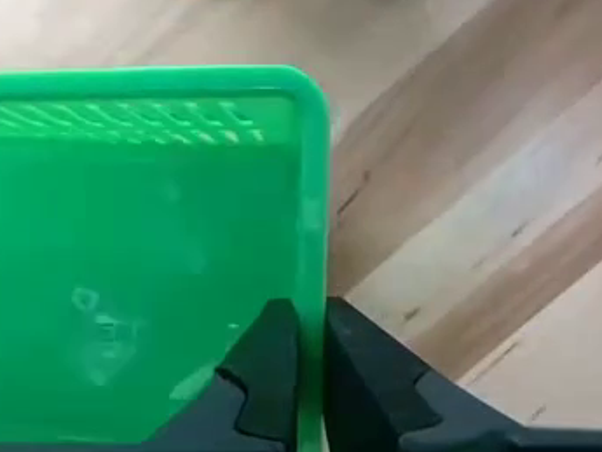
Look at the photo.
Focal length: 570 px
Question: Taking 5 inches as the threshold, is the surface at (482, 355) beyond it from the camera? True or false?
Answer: True.

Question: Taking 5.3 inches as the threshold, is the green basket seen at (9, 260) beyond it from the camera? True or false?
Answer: True.

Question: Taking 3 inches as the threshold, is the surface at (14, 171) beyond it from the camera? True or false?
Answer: True.

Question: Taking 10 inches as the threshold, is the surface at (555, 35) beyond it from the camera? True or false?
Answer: False.

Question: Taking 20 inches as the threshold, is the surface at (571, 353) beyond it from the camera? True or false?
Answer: False.

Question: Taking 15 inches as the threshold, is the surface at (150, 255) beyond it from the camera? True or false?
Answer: False.

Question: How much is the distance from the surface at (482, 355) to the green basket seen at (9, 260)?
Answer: Approx. 6.3 inches.

